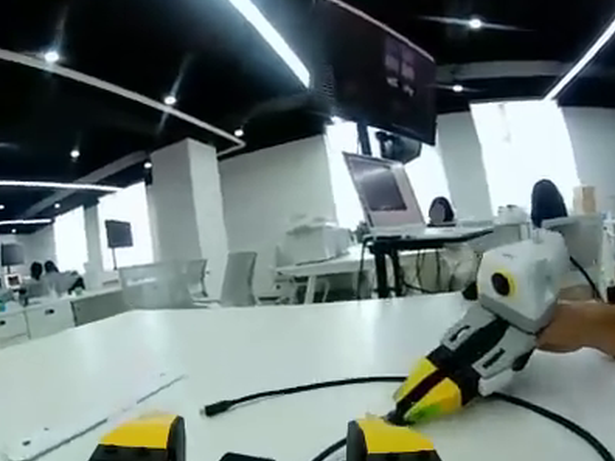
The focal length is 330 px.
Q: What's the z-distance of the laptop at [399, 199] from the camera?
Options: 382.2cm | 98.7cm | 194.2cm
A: 98.7cm
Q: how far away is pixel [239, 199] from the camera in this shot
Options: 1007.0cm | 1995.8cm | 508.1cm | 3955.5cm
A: 508.1cm
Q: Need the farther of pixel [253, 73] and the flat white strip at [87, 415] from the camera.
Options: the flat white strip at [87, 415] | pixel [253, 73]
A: pixel [253, 73]
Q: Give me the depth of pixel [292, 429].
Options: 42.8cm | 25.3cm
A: 25.3cm
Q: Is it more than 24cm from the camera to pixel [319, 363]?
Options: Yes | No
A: Yes
